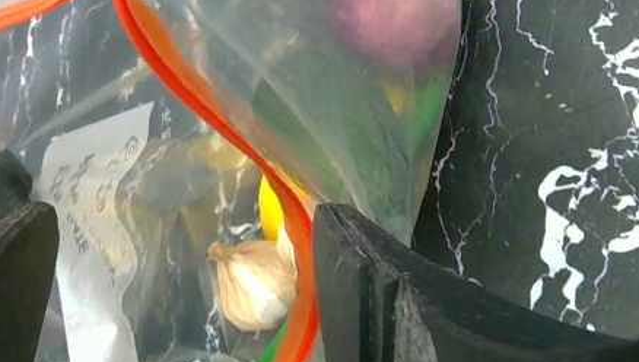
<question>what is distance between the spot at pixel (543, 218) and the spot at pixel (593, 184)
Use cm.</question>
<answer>Roughly 2.7 cm.</answer>
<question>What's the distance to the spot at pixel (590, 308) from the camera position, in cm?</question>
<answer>Roughly 31.1 cm.</answer>
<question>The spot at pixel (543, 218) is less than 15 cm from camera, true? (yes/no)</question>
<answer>No.</answer>
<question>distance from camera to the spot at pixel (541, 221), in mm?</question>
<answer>Roughly 321 mm.</answer>
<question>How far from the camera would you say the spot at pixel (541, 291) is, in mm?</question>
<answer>Roughly 323 mm.</answer>
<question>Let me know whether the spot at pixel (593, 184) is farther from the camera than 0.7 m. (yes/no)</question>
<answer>No.</answer>
